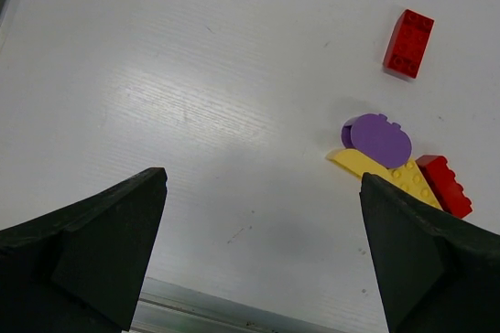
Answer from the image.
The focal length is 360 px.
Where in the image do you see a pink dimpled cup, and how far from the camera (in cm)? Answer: I'd need a view that shows the pink dimpled cup, and this one doesn't.
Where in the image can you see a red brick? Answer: 408,43
